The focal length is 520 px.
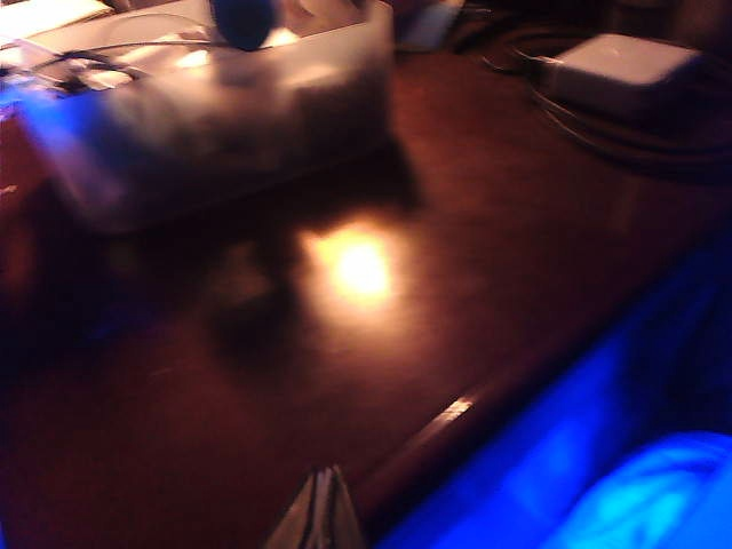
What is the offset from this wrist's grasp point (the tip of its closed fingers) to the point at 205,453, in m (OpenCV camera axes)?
(-0.056, 0.033, 0.106)

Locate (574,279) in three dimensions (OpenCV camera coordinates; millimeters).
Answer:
(100, 3, 257)

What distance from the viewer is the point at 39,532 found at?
0.602 ft

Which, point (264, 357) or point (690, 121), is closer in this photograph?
point (264, 357)

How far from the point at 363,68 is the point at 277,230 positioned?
11.6 cm

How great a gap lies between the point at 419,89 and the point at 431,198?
0.16m

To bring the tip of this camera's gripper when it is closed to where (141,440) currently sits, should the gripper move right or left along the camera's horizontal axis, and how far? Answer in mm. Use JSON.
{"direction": "left", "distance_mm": 83}

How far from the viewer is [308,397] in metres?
0.22

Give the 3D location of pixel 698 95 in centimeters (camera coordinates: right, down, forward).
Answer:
(24.1, -13.1, 38.6)

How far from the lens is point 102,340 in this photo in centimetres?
25.2

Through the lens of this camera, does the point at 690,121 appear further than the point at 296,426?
Yes

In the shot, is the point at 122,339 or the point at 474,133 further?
the point at 474,133

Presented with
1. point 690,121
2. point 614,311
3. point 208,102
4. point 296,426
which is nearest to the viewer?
point 296,426

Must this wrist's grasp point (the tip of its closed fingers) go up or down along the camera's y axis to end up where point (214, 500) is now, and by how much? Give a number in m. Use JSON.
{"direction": "down", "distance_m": 0.044}

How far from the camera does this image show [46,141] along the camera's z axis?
279mm

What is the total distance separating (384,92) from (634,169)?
165mm

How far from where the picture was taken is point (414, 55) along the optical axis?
0.50 meters

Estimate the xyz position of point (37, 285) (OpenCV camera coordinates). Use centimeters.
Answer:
(-18.5, 0.7, 28.8)

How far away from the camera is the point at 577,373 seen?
0.23 meters

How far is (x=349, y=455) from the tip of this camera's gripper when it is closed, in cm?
10.5

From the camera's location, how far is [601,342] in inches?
9.35

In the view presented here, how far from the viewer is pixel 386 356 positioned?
0.753ft

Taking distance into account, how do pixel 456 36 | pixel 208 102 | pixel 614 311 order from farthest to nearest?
pixel 456 36 → pixel 208 102 → pixel 614 311

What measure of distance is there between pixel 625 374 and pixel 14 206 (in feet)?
1.28

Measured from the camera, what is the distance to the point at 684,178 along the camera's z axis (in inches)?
12.30

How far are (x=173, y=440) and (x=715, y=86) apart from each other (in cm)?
43.6

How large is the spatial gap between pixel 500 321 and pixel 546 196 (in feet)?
0.36
